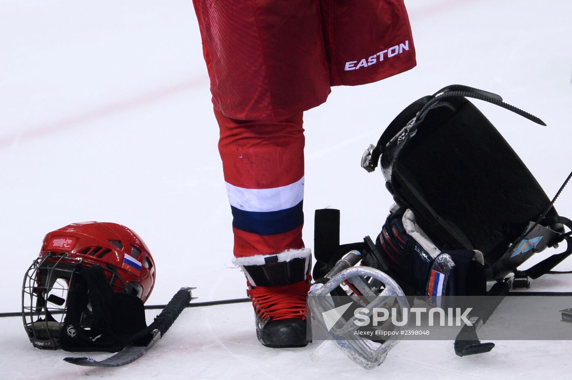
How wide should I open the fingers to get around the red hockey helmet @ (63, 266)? Around 20 centimetres
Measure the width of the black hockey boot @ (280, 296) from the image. Around 13 centimetres
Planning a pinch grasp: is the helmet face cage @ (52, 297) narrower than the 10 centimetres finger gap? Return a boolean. False
